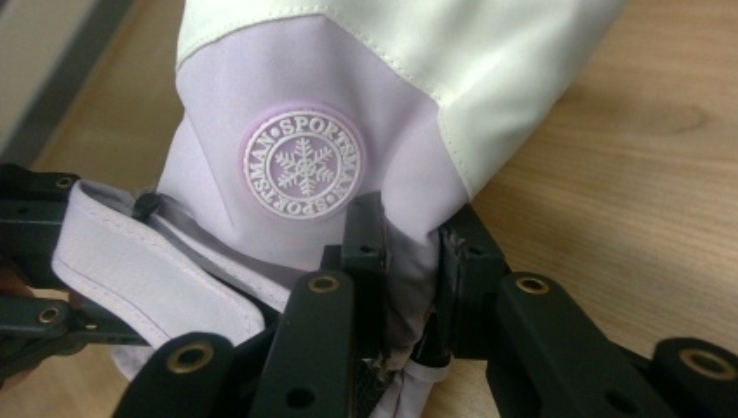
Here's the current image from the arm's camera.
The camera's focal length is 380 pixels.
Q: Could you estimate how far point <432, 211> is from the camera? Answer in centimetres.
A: ~8.7 cm.
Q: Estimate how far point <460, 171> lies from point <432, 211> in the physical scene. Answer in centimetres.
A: ~1.1 cm.
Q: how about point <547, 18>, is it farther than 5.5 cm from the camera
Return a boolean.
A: True
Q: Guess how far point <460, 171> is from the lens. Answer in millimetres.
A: ~83 mm.
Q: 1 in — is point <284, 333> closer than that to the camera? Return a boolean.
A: False
